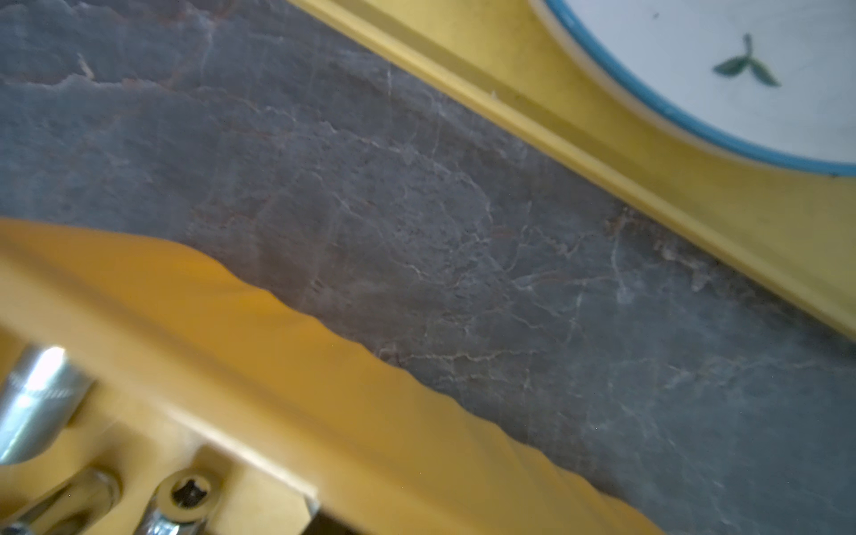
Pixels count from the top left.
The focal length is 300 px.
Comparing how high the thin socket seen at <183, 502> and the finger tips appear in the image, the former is lower.
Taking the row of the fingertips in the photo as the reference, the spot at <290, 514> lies below it.
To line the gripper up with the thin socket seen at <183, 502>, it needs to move 0.069 metres to the left.
